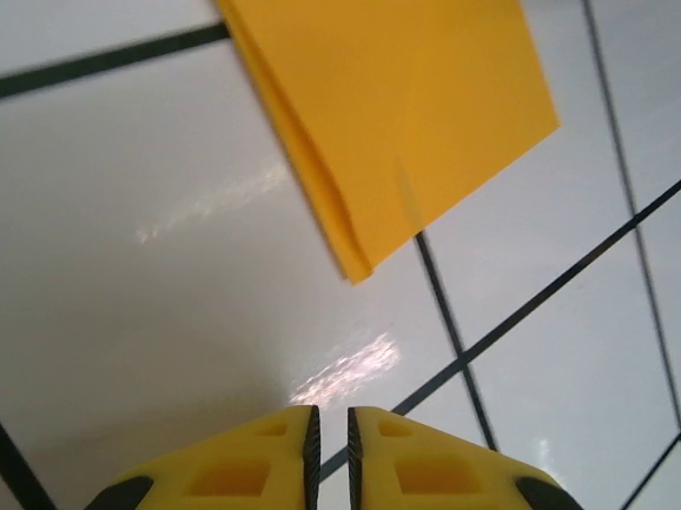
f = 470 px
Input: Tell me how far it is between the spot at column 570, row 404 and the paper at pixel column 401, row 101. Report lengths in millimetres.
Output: That's roughly 119 mm.
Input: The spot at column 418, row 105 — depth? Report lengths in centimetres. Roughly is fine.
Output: Close to 12 cm.
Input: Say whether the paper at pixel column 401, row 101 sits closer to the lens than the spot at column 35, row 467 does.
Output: No
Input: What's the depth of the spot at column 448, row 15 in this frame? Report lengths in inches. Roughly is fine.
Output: 5 in or so.
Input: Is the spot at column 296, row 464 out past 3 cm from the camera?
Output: Yes
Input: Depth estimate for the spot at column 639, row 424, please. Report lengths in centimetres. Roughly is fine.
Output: Depth: 19 cm.
